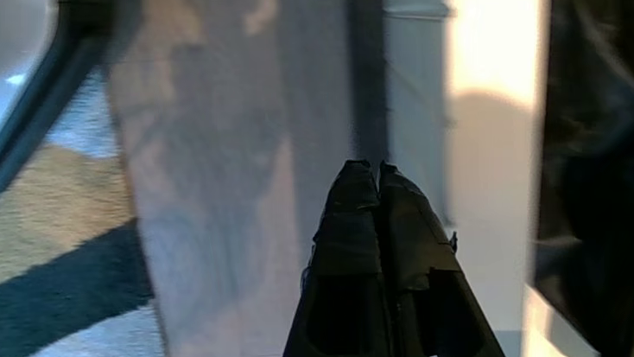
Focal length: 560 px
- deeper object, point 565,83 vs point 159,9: point 159,9
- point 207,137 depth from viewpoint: 0.533 m
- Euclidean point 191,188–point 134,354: 0.198 m
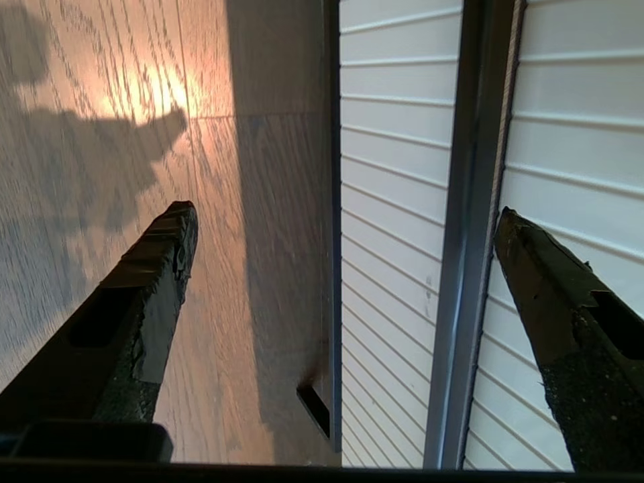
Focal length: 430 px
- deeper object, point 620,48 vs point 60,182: point 60,182
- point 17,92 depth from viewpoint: 0.319 m
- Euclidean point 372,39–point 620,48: 0.148 m
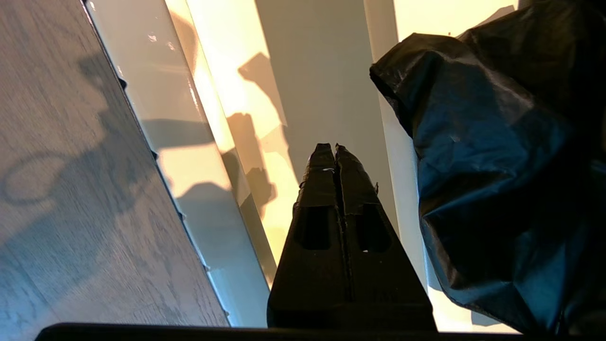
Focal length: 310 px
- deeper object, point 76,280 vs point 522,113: point 76,280
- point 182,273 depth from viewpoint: 0.543 m
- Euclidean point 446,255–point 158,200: 0.472 m
